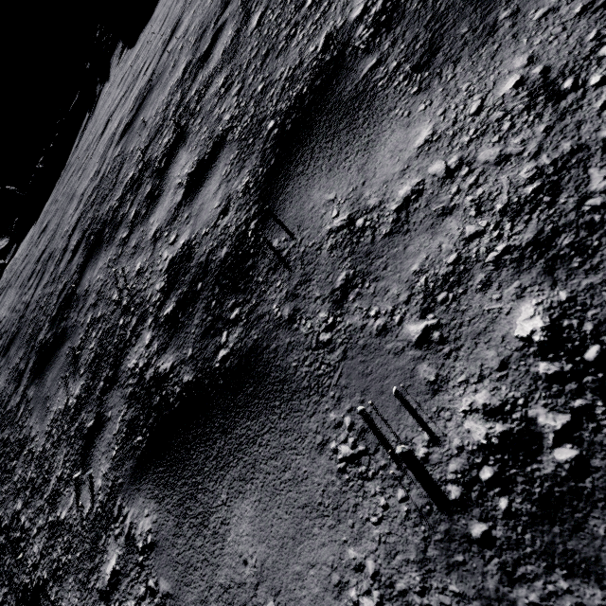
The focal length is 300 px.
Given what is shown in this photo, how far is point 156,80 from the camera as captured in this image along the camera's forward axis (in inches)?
193

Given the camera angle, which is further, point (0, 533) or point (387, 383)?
point (0, 533)

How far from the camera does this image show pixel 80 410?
2.82 metres

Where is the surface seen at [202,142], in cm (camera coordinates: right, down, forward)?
(-90, -143, 269)

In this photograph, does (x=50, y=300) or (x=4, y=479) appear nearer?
(x=4, y=479)

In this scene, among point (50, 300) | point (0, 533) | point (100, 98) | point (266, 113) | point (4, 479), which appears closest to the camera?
point (266, 113)

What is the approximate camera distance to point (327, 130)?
1.53 metres

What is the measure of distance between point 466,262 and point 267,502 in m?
1.08

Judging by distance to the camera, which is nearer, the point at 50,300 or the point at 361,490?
the point at 361,490

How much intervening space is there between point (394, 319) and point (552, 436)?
0.47 metres

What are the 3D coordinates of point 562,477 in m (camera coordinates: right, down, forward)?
(0.54, 0.36, 0.63)

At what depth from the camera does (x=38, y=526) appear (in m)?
2.68

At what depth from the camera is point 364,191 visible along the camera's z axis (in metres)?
1.24

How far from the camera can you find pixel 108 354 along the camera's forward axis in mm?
2740

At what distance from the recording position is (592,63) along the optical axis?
814 mm

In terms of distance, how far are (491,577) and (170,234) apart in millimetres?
2708

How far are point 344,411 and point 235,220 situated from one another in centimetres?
136

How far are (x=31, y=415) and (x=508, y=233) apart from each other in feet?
18.0

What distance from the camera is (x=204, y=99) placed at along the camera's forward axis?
2.99 meters

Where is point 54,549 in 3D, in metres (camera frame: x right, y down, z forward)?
(-1.89, 1.87, 2.30)

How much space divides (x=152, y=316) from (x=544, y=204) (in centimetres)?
237

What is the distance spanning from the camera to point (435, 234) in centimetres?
98

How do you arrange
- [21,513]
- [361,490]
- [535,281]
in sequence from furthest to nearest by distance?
[21,513], [361,490], [535,281]
